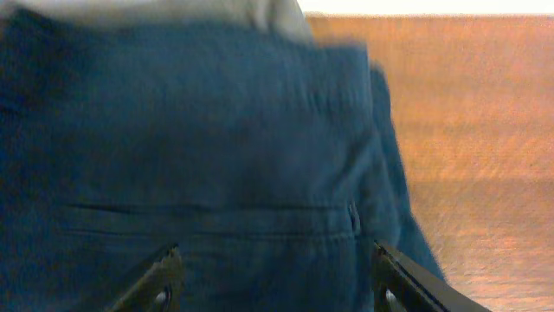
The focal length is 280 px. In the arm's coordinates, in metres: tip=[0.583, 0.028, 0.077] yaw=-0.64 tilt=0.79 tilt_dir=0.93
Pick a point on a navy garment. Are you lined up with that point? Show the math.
Navy garment: pixel (196, 134)
Going straight down, the gripper lands at: (275, 254)
Error right in the image ~ -0.053 m
Error up in the image ~ 0.076 m
Image right, in the arm's axes = (cos(yaw), sin(yaw)) = (cos(-0.64), sin(-0.64)) = (0.802, -0.597)
Image up, in the arm's axes = (-sin(yaw), cos(yaw)) = (0.597, 0.802)
Move = error right * image right + error up * image up = -0.053 * (0.802, -0.597) + 0.076 * (0.597, 0.802) = (0.003, 0.093) m
Goal = tip + move = (0.583, 0.028) + (0.003, 0.093) = (0.586, 0.121) m
Distance to move = sqrt(0.003**2 + 0.093**2) = 0.093 m
Lined up (within 0.02 m)? 0.093 >= 0.02, so no
